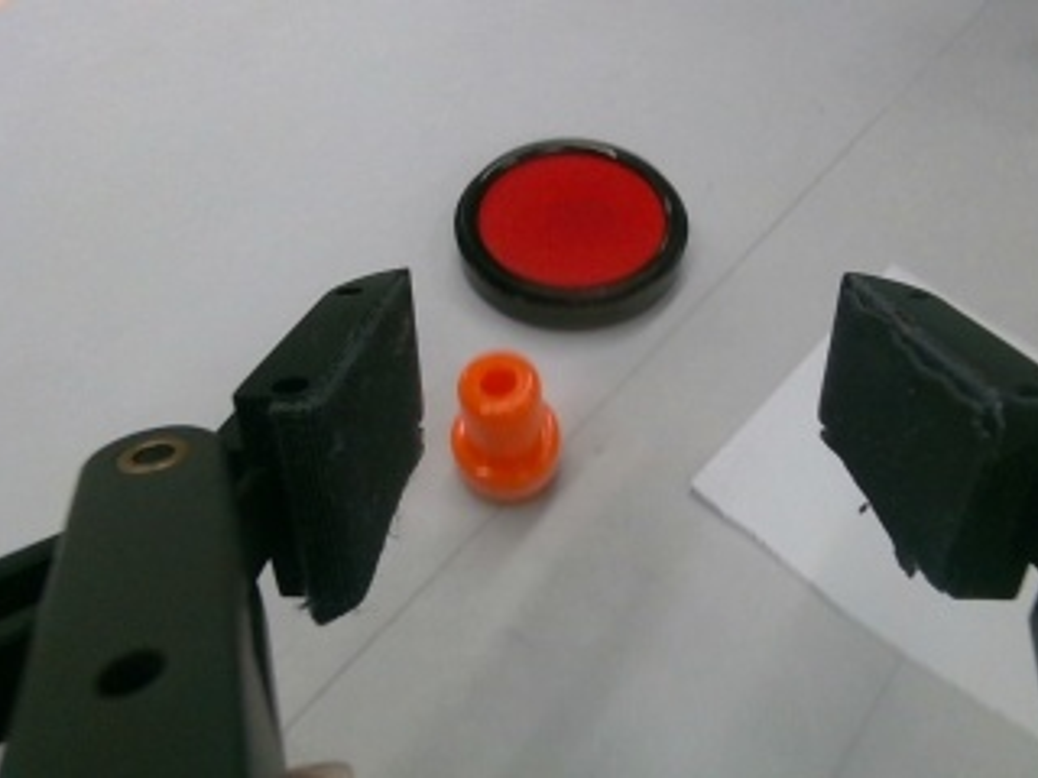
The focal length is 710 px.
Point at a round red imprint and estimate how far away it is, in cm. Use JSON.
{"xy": [569, 215], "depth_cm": 20.9}
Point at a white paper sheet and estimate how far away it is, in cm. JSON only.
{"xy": [776, 481], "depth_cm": 17.7}
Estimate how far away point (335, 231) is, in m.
0.22
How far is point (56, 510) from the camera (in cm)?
16.7
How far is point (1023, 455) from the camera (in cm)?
7.7
